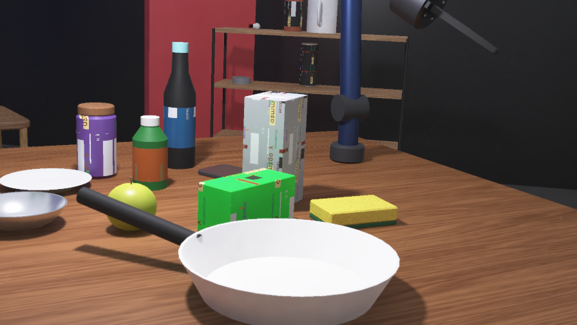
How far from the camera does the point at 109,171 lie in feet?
3.967

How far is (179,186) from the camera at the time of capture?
1181 mm

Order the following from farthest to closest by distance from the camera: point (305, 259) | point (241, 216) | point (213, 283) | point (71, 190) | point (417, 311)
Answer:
point (71, 190) > point (241, 216) > point (305, 259) > point (417, 311) > point (213, 283)

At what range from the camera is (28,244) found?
879mm

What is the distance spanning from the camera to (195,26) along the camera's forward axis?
8.070ft

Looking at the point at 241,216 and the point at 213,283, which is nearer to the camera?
the point at 213,283

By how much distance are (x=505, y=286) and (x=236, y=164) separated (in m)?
0.671

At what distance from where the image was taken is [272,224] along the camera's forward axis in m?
0.874

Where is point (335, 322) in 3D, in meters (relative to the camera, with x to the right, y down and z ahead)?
(0.047, 0.158, 0.690)

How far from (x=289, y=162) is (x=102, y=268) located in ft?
1.172

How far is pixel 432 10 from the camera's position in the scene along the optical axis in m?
1.063

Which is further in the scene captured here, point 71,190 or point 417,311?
point 71,190

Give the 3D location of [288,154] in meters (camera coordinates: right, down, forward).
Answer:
(0.000, -0.012, 1.060)

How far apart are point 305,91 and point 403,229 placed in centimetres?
114.8

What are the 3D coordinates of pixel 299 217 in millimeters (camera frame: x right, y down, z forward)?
(16, 82, 1039)

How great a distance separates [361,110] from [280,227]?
579 mm

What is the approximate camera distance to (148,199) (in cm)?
92.9

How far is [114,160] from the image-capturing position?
1216 millimetres

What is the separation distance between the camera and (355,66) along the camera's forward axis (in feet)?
4.552

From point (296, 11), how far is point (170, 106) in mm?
936

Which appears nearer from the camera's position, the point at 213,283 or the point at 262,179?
the point at 213,283

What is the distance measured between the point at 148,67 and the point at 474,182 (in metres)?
1.443

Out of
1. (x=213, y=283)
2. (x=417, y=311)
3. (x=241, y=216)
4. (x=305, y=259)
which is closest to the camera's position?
(x=213, y=283)
